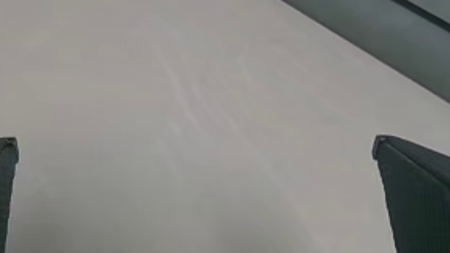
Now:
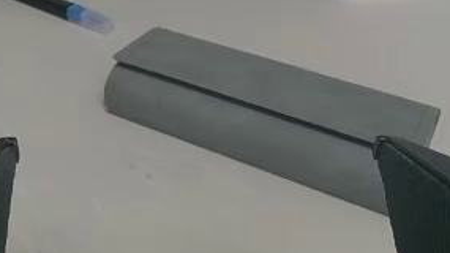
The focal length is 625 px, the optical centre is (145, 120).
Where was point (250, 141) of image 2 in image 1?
[404, 44]
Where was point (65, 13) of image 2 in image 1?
out of view
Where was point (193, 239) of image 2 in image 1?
[332, 117]
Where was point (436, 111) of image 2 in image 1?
out of view
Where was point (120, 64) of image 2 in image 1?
out of view
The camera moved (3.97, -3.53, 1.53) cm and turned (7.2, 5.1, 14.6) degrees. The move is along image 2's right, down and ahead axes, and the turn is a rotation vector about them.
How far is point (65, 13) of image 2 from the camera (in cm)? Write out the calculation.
Same point in image 1: out of view, so can't triangulate
Depth by eye ≈ 42.4 cm
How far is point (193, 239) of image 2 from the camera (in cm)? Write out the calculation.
Same point in image 1: (332, 117)
Lens distortion: small
Corrected for the turn = (332, 117) rotated by (-7.2, -5.1, -14.6) degrees = (277, 155)
Disparity in x = 277 − 193 = 84 px
Pixels from centre = 277 − 145 = 132 px
Depth = (focal length × move right − pixels from centre × move ahead) / disparity = (625 × 3.97 − 132 × 1.53) / 84 = (2481.25 − 201.96) / 84 = 2279.29 / 84 = 27.1 cm
